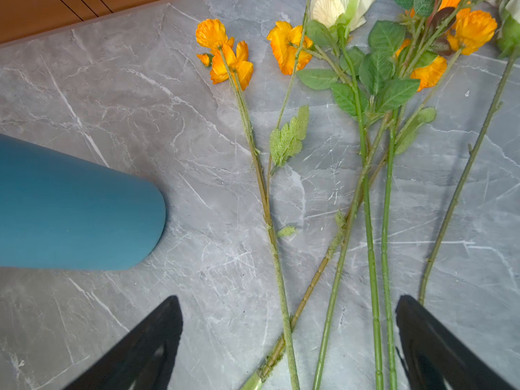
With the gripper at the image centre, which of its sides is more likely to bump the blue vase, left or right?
left
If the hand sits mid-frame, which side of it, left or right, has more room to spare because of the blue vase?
right
